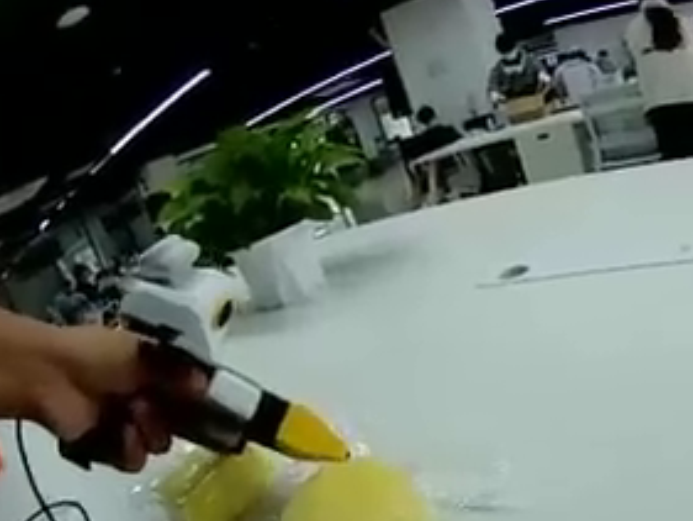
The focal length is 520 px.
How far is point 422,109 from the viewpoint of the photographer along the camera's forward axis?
5.518 metres

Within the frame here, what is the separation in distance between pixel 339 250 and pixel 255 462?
0.903 m

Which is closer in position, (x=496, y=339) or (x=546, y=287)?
(x=496, y=339)

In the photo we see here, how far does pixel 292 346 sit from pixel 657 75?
95.95 inches

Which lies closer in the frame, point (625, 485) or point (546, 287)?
point (625, 485)

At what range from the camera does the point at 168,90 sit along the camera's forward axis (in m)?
5.362

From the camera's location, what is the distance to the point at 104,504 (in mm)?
475

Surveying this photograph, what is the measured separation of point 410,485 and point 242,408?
112 millimetres

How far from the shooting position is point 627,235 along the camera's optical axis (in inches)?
24.07

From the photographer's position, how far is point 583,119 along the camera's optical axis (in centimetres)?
299.4

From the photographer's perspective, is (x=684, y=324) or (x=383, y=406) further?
(x=383, y=406)

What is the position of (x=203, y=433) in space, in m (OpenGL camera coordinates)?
(-0.098, -0.108, -0.322)

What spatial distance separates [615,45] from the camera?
5226mm

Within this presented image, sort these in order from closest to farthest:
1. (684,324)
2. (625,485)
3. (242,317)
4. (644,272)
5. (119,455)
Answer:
(625,485) < (119,455) < (684,324) < (644,272) < (242,317)

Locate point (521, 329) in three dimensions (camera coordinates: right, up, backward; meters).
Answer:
(0.165, -0.064, -0.470)

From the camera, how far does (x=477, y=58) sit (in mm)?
5040

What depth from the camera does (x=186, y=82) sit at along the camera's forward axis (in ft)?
17.319

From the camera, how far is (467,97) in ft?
17.123

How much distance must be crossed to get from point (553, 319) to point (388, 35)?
5658 mm

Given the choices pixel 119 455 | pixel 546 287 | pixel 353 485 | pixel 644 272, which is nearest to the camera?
pixel 353 485

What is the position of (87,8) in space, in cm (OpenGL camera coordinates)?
(-190.5, 184.6, -306.3)

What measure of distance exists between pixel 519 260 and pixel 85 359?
552 millimetres

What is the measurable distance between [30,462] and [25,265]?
18.633ft
